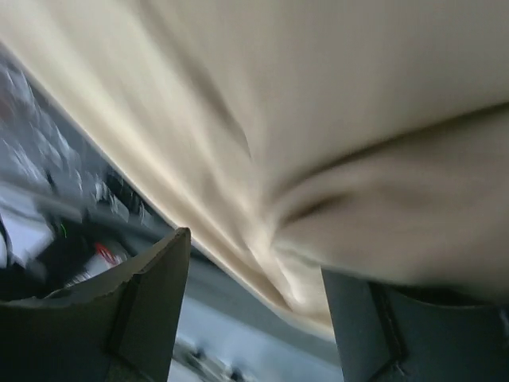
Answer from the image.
the tan cloth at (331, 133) left or right of hand	Right
